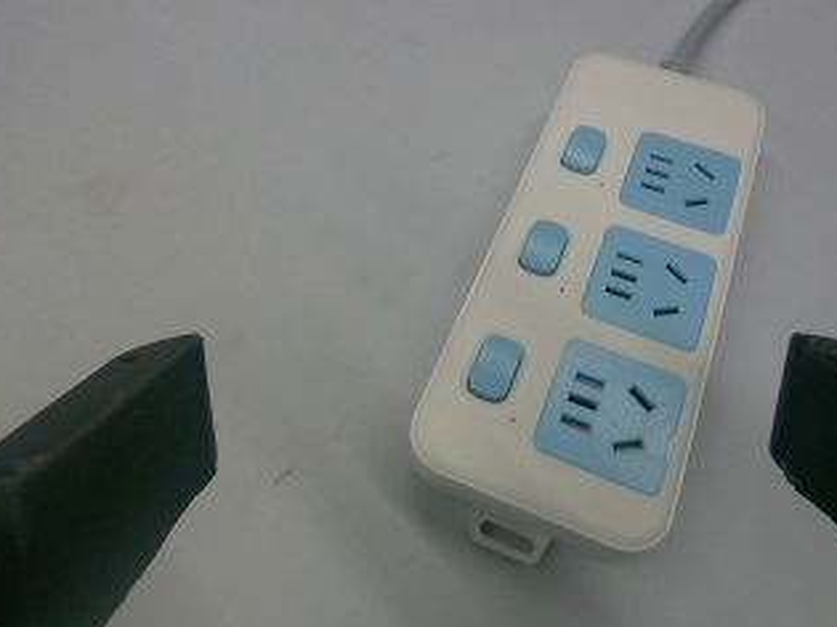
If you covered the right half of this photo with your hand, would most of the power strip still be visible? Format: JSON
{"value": "no"}
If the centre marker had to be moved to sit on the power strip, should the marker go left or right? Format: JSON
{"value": "right"}
